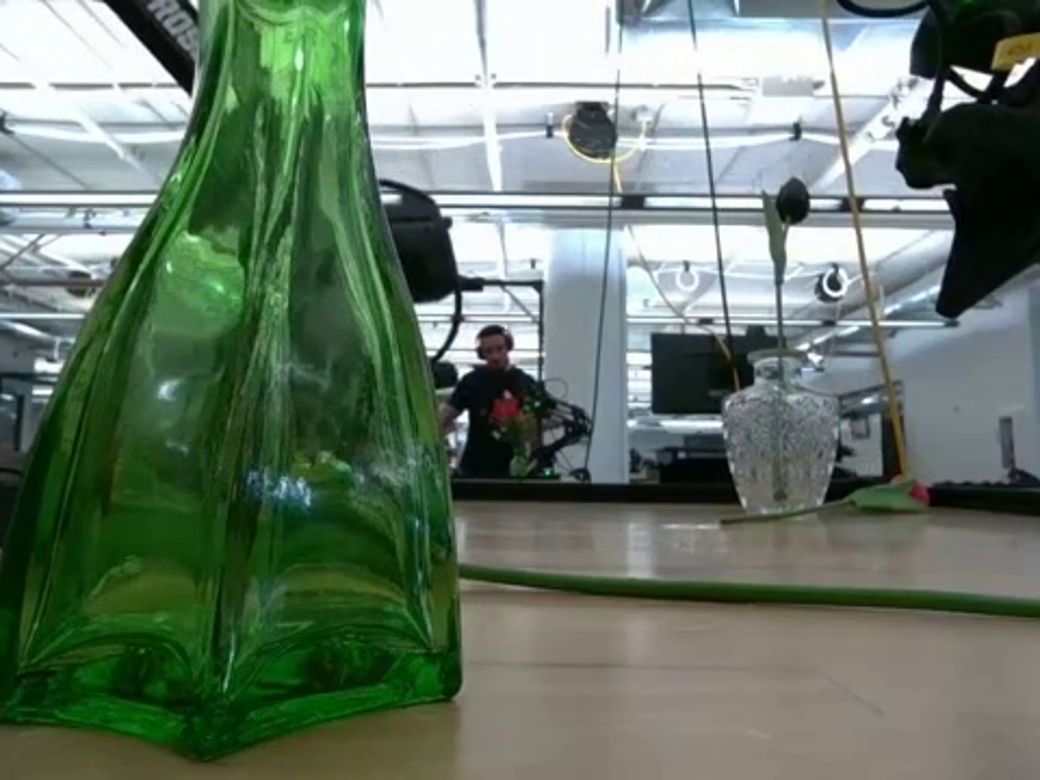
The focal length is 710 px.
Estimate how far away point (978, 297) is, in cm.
46.2
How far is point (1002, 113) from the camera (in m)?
0.39
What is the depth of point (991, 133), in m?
0.39
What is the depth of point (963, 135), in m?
0.40
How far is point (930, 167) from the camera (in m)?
0.49
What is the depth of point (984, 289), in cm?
45.7
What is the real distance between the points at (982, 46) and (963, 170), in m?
0.08
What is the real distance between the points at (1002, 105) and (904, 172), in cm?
6.8
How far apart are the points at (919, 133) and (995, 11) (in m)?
0.08
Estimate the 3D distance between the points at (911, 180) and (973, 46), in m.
0.09
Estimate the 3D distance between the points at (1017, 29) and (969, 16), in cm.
2.9
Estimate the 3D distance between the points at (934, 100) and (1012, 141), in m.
0.10
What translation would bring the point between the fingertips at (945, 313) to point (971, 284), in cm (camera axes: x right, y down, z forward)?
0.6, -1.6, -1.7
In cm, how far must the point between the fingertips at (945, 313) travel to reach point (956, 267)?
3.0
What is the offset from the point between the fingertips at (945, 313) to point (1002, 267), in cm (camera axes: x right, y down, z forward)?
2.0, -2.6, -2.5
